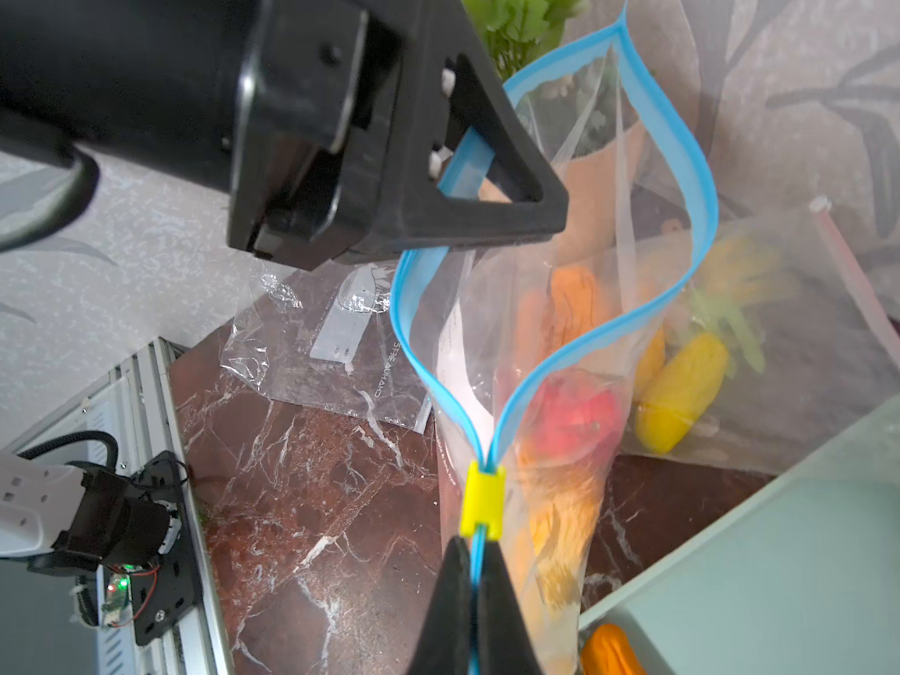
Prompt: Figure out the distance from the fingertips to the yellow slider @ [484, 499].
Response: 1.9 centimetres

